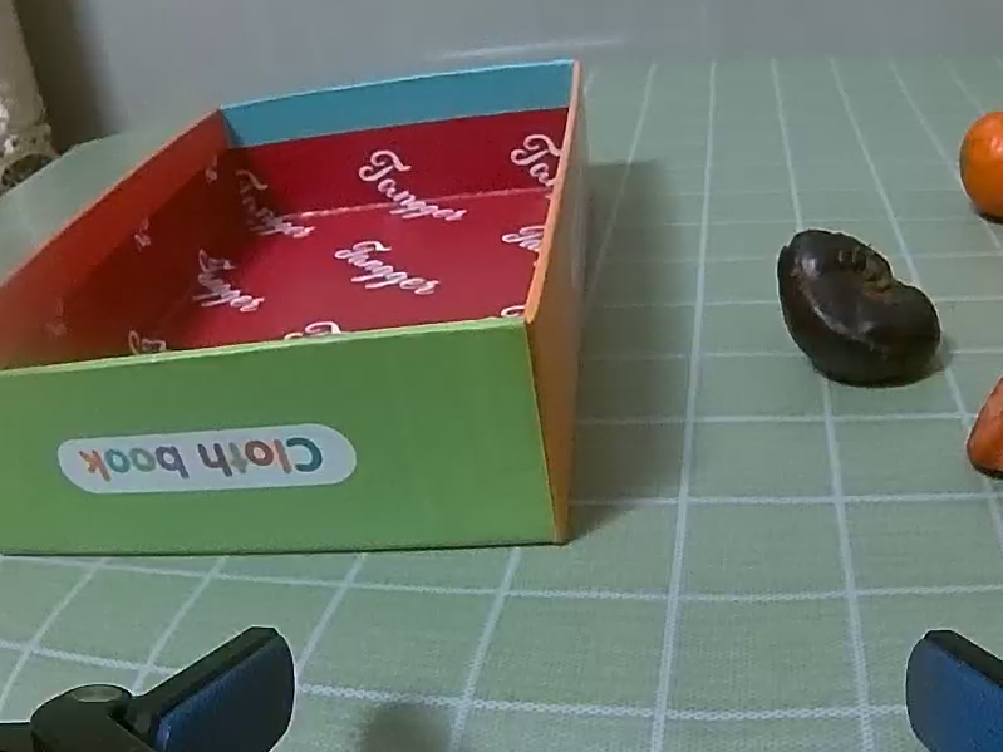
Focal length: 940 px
Camera distance of the box at (181, 386)? (Unit: centimeters) No need to be exact. Just the number. -> 19
Across, is the dark brown wrinkled fruit at (858, 323) bigger than 10 cm? True or false? -> false
